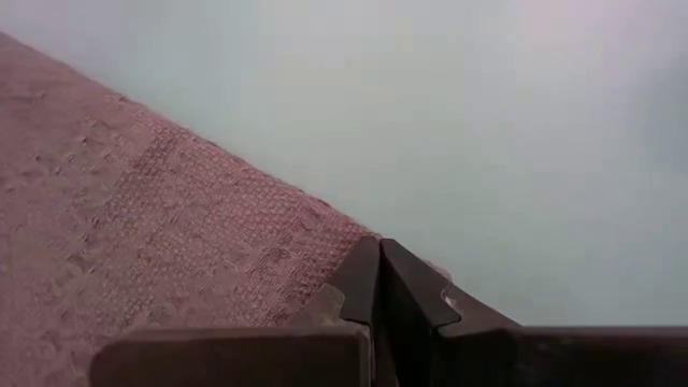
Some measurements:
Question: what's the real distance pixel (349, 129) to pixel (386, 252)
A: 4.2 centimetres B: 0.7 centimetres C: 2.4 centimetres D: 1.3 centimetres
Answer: A

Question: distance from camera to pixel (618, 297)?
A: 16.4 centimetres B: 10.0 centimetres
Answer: B

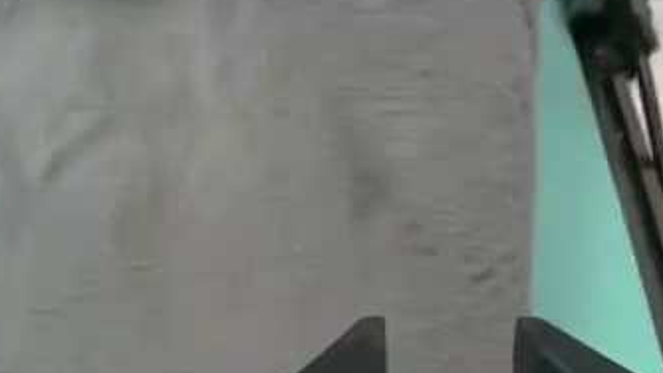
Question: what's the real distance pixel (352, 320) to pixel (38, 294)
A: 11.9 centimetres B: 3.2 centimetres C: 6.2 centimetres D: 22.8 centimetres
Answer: A

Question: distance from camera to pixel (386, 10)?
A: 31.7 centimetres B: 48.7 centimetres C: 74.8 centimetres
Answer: A

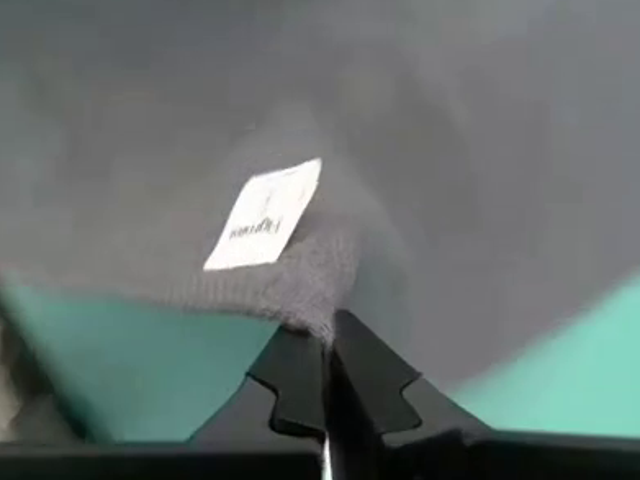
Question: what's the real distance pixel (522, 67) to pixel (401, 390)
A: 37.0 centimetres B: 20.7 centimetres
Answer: A

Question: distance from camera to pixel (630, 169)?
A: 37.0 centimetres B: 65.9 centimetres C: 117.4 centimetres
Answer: A

